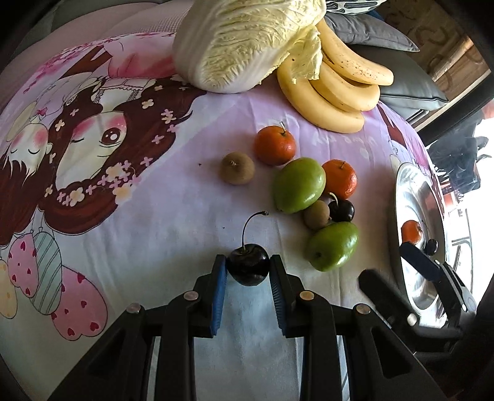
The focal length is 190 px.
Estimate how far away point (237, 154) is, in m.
0.14
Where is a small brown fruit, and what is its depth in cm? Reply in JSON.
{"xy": [237, 167], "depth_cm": 13.8}
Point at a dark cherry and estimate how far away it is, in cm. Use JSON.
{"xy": [247, 263], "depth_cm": 11.4}
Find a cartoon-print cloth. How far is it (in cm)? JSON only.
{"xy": [117, 208], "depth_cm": 12.2}
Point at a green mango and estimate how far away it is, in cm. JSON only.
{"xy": [299, 184], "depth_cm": 13.8}
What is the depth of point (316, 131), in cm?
20.4
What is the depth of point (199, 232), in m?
0.14
